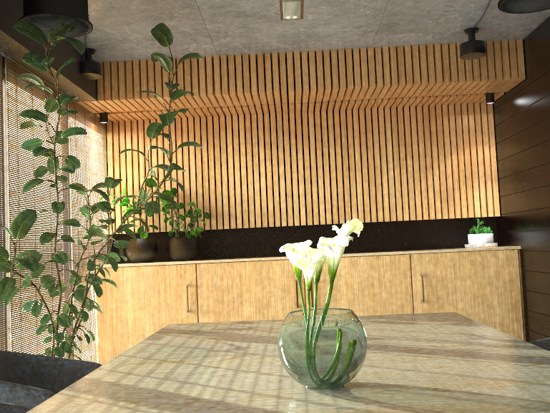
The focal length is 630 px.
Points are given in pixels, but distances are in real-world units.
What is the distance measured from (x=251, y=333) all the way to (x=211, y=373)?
1.09m

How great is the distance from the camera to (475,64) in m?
6.81

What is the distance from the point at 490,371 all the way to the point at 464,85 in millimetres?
5312

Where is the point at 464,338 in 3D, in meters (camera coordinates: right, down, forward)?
(0.88, 0.61, 2.93)

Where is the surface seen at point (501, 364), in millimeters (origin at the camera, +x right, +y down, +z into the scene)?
(817, 570, 2284)

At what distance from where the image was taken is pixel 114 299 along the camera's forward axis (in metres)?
7.31

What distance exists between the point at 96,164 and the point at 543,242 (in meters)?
5.10

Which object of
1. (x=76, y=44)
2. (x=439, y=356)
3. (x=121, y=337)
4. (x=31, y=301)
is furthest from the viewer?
(x=121, y=337)

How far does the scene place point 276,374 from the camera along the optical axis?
2.29 meters

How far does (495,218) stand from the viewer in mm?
8027

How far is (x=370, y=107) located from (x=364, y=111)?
11.0 inches

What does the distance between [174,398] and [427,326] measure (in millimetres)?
1806

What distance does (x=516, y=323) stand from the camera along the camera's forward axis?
23.5ft

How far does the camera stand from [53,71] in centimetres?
578

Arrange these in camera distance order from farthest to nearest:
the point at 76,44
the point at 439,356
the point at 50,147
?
1. the point at 50,147
2. the point at 76,44
3. the point at 439,356

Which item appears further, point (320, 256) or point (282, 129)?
point (282, 129)

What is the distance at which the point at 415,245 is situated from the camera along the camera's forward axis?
8.04 metres

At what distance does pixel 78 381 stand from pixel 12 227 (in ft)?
8.83

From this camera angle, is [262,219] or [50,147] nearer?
[50,147]

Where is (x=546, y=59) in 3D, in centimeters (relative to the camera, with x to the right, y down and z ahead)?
(267, -144, 623)

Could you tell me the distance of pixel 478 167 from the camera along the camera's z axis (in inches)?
311

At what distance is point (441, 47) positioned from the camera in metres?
6.87

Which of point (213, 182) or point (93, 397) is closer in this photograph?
point (93, 397)
